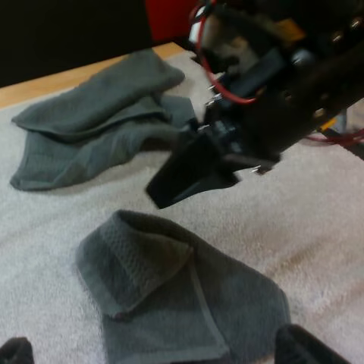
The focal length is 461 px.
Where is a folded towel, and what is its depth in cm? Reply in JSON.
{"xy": [175, 293], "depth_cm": 43.9}
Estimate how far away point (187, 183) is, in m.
0.320
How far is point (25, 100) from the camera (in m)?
0.624
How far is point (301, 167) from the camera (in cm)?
61.1
